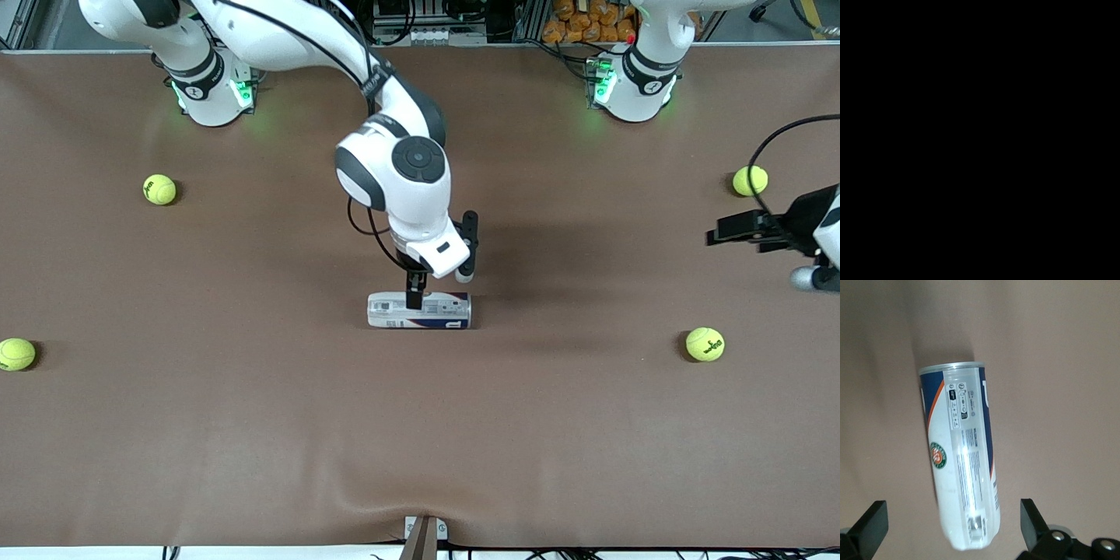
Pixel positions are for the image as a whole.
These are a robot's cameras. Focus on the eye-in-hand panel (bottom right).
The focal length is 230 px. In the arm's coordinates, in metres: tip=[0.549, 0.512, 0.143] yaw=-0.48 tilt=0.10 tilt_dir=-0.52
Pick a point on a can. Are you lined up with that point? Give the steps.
Can: at (961, 461)
Going straight down, the gripper lands at: (950, 465)
Gap right in the picture ≈ 0.011 m
Gap up in the picture ≈ 0.005 m
Picture right, in the arm's axes = (cos(yaw), sin(yaw)) = (cos(-0.48), sin(-0.48)) = (0.887, -0.462)
Picture up, in the arm's axes = (-sin(yaw), cos(yaw)) = (0.462, 0.887)
Move = gap right × picture right + gap up × picture up = 0.011 × (0.887, -0.462) + 0.005 × (0.462, 0.887) = (0.012, -0.001) m
Goal = tip + move = (0.549, 0.512) + (0.012, -0.001) = (0.561, 0.511) m
Length of the move = √(0.012² + (-0.001)²) = 0.012 m
Lined up (within 0.02 m)? 0.012 < 0.02, so yes
